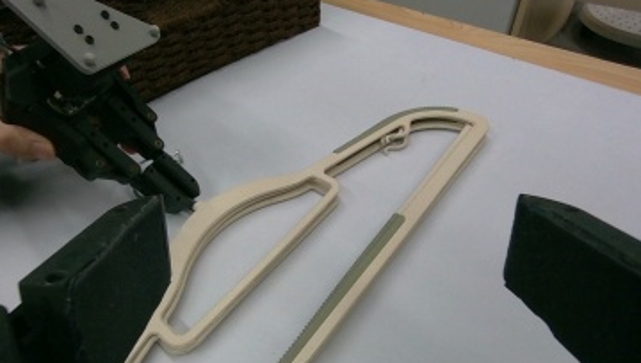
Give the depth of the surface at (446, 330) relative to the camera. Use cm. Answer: 21.5 centimetres from the camera.
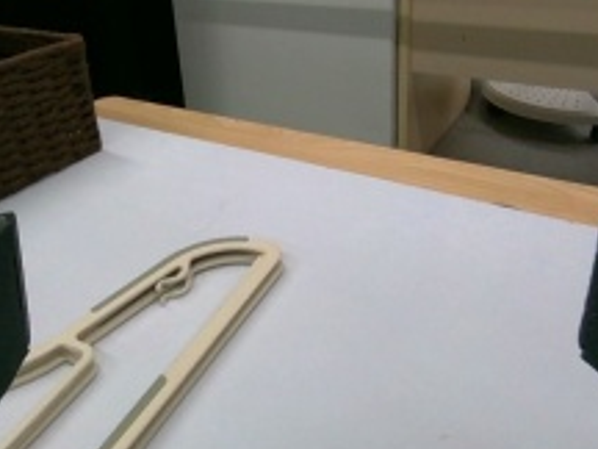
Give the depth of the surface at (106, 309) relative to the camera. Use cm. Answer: 38.0 centimetres from the camera.
